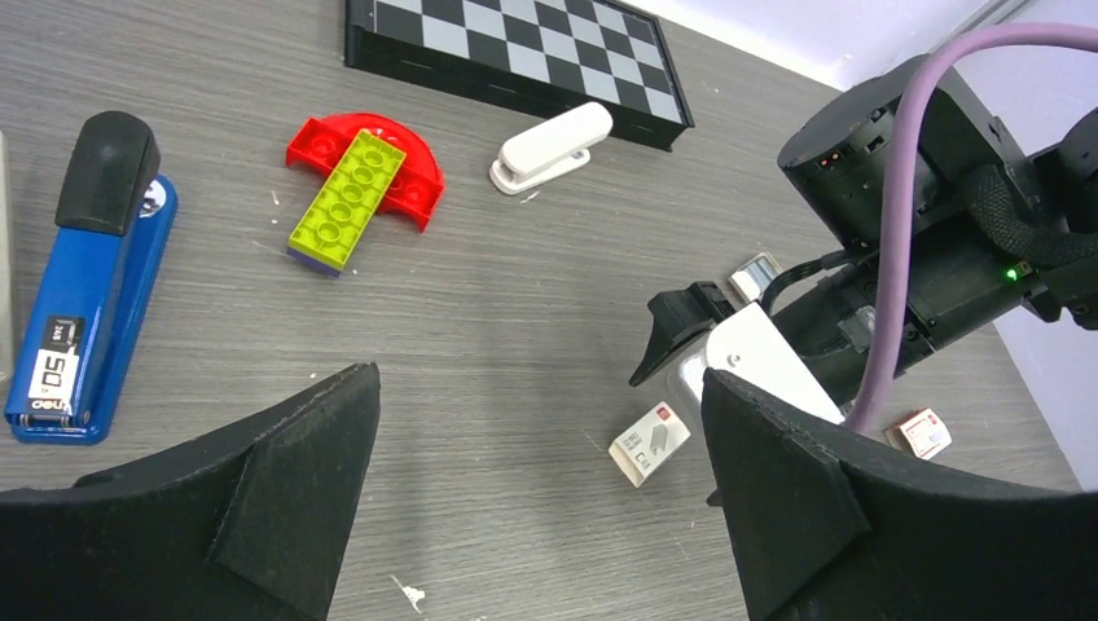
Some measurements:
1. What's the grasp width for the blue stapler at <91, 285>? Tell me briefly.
Probably around 5.0 centimeters.
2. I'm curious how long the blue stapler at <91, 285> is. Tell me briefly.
Around 15.0 centimeters long.
